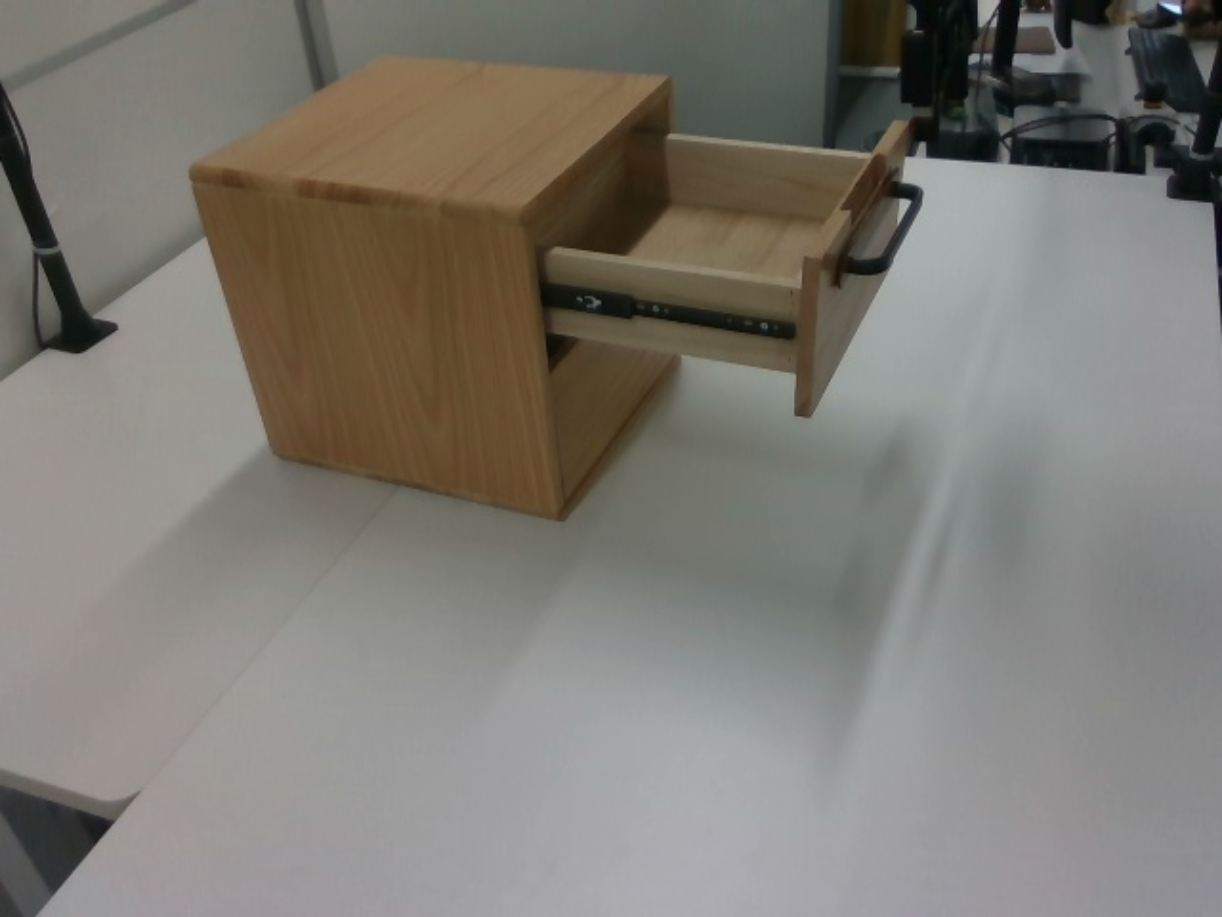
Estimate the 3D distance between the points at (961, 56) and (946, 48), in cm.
8.3
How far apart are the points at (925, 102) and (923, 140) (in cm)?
5.4
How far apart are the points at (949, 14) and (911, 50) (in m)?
0.062
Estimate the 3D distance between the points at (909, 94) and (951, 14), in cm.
8.2
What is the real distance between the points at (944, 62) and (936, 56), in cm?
1.2
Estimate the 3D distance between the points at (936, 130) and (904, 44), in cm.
8.9
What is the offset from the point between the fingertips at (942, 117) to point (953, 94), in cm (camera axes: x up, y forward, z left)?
2.9, 2.6, -1.8
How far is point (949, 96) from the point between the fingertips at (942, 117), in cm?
4.3
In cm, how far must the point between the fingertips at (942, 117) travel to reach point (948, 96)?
4.4
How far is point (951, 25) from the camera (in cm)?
99.7
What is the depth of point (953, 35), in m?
0.996
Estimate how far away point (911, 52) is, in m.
0.975
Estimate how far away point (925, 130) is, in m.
1.028
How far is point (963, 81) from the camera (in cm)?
108.5
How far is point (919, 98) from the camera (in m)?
0.992
